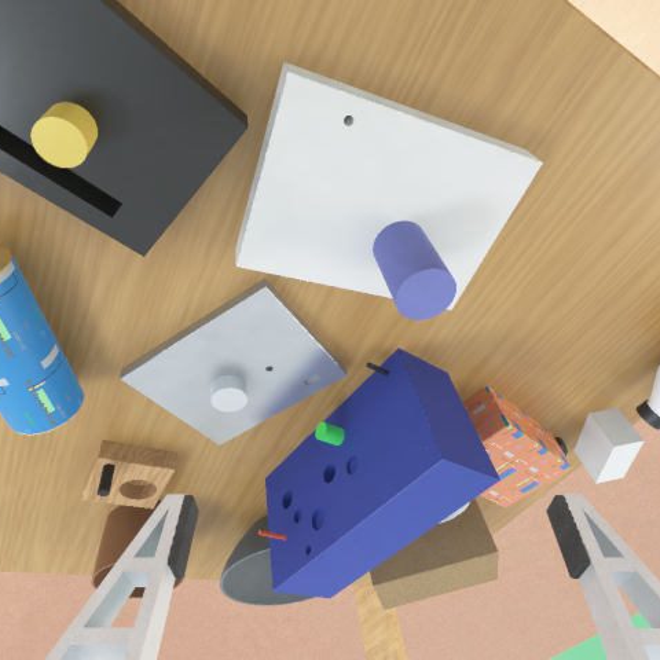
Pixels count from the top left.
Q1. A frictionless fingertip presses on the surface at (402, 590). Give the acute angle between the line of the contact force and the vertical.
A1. about 0 deg

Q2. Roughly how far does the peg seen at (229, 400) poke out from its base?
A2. about 1.5 centimeters

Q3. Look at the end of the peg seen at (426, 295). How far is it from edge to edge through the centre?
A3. about 3.7 centimeters

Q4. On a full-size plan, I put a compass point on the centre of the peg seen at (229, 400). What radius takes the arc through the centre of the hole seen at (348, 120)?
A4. about 23.4 centimeters

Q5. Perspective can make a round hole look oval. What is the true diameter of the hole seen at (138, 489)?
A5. about 3.4 centimeters

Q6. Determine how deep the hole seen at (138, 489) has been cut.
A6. about 1.6 centimeters

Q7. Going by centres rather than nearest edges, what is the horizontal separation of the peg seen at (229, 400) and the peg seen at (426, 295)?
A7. about 18.6 centimeters

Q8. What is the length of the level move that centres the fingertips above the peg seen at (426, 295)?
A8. about 8.8 centimeters

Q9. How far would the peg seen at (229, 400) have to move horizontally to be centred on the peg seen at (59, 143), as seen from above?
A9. about 22.4 centimeters

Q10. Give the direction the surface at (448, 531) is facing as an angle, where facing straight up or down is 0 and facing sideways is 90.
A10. about 90 deg

